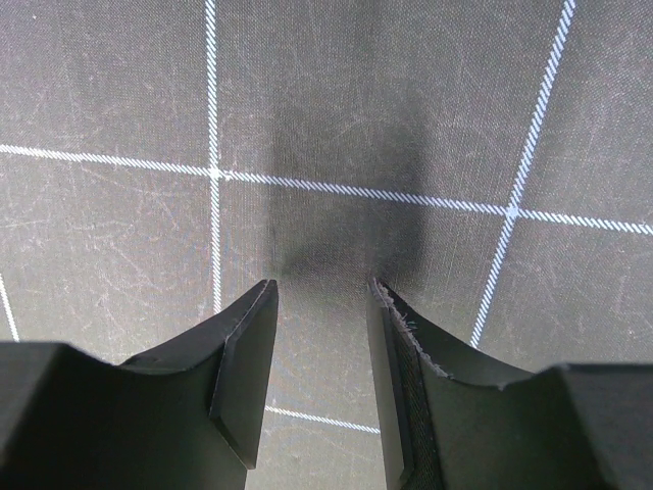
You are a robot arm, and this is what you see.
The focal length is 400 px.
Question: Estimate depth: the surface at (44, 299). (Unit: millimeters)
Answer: Approximately 184 millimetres.

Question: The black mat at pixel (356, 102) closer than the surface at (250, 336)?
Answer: No.

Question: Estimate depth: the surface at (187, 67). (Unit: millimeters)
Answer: Approximately 132 millimetres.

